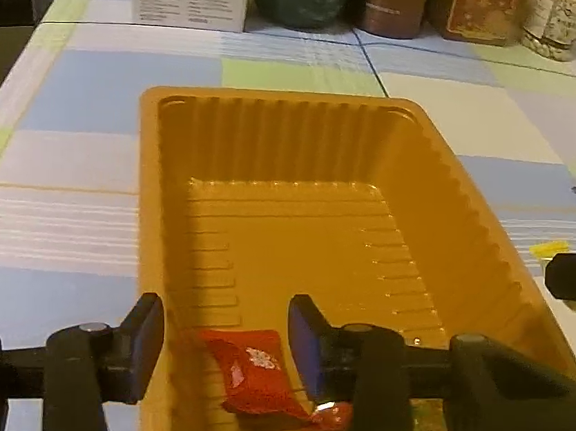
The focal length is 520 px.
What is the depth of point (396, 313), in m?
0.309
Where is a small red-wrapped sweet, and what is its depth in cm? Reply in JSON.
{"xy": [329, 416], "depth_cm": 23.7}
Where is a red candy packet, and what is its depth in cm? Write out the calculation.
Location: (256, 368)
Edges: (223, 389), (283, 366)
Apparent size = √((283 - 223)² + (389 - 366)²) = 64 px
Actual size ≈ 3.1 cm
Distance from the camera = focal length × actual size / apparent size = 520 × 3.1 / 64 = 25.2 cm
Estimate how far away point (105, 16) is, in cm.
59.5
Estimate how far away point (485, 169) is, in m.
0.431
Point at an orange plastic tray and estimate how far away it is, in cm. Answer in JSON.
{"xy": [298, 109], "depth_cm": 36.8}
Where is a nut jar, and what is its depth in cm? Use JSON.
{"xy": [557, 9], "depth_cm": 60.5}
